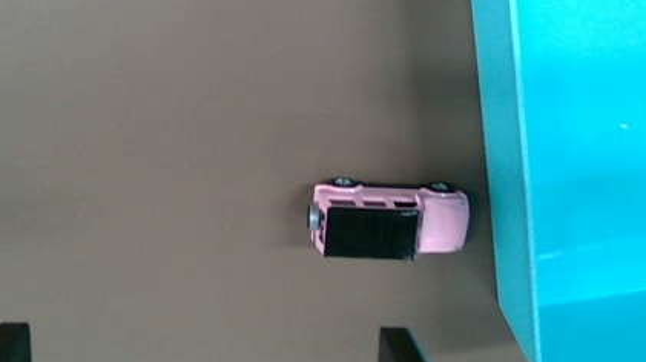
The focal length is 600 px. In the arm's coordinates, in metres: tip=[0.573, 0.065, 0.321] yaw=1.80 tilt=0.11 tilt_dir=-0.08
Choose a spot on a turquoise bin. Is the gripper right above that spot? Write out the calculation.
Turquoise bin: pixel (605, 34)
Going straight down, the gripper lands at: (245, 107)
Offset right in the image ≈ 0.283 m
Offset up in the image ≈ 0.056 m
Image right, in the arm's axes = (cos(yaw), sin(yaw)) = (cos(1.80), sin(1.80)) = (-0.227, 0.974)
Image up, in the arm's axes = (-sin(yaw), cos(yaw)) = (-0.974, -0.227)
Move = offset right * image right + offset up * image up = 0.283 * (-0.227, 0.974) + 0.056 * (-0.974, -0.227) = (-0.119, 0.263) m
New position = tip + move = (0.573, 0.065) + (-0.119, 0.263) = (0.454, 0.328) m
Length of the move = sqrt((-0.119)^2 + 0.263^2) = 0.289 m
Lined up (within 0.02 m)? 0.289 >= 0.02, so no
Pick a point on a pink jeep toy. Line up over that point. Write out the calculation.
Pink jeep toy: pixel (356, 220)
Going straight down, the gripper lands at: (245, 107)
Offset right in the image ≈ 0.085 m
Offset up in the image ≈ -0.079 m
Image right, in the arm's axes = (cos(yaw), sin(yaw)) = (cos(1.80), sin(1.80)) = (-0.227, 0.974)
Image up, in the arm's axes = (-sin(yaw), cos(yaw)) = (-0.974, -0.227)
Move = offset right * image right + offset up * image up = 0.085 * (-0.227, 0.974) + (-0.079) * (-0.974, -0.227) = (0.058, 0.101) m
New position = tip + move = (0.573, 0.065) + (0.058, 0.101) = (0.631, 0.166) m
Length of the move = sqrt(0.058^2 + 0.101^2) = 0.116 m
Lined up to begin with (within 0.02 m)? 0.116 >= 0.02, so no
